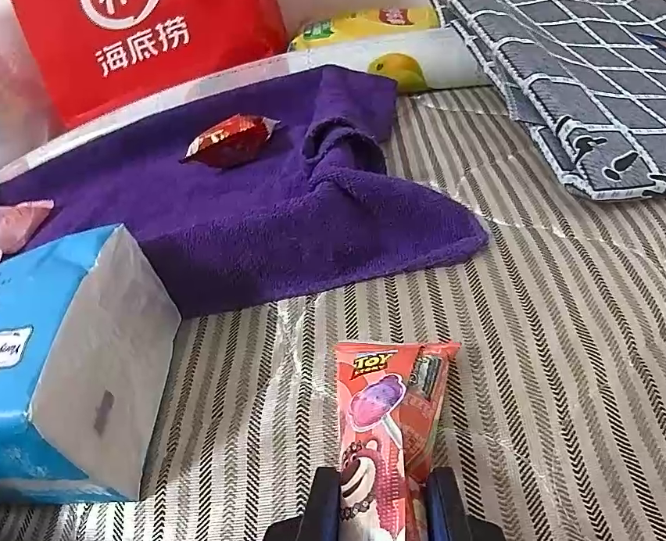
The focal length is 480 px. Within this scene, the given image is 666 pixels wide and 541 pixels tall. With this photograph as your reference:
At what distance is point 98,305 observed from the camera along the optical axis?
0.138m

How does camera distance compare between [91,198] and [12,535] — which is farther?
[91,198]

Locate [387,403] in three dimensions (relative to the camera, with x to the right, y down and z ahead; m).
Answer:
(0.013, 0.032, 0.112)

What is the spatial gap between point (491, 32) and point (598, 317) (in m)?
0.198

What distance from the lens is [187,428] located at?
152 millimetres

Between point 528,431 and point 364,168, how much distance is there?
137 millimetres

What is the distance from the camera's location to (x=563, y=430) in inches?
4.72

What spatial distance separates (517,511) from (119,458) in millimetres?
116

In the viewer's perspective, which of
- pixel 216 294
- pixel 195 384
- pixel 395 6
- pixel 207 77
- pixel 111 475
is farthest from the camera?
pixel 395 6

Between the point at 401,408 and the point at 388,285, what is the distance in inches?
3.10

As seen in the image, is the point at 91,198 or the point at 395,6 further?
the point at 395,6

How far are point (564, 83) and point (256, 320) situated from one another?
19.7 cm

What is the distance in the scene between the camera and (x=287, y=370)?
0.162 metres

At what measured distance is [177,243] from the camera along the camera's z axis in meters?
0.176

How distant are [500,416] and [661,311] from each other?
7.7 centimetres

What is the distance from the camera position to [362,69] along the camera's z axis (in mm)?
336

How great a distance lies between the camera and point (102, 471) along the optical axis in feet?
0.392

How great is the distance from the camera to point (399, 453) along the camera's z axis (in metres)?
0.100

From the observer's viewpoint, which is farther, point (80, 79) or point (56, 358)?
point (80, 79)

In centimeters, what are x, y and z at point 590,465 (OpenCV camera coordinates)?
(7.0, 5.1, 11.0)

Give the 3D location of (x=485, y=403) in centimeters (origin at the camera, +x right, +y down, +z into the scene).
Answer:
(4.5, 3.9, 13.4)

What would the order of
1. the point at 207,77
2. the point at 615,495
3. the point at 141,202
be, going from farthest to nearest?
the point at 207,77
the point at 141,202
the point at 615,495

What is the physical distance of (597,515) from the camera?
9.7 centimetres
